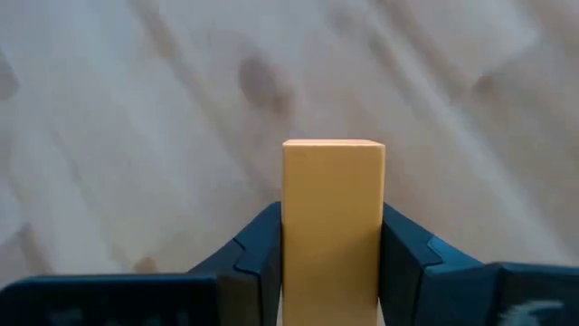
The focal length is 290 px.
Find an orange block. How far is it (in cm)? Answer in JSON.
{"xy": [334, 225], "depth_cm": 8.4}
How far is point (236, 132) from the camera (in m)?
0.143
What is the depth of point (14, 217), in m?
0.168
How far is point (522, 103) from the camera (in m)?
0.118
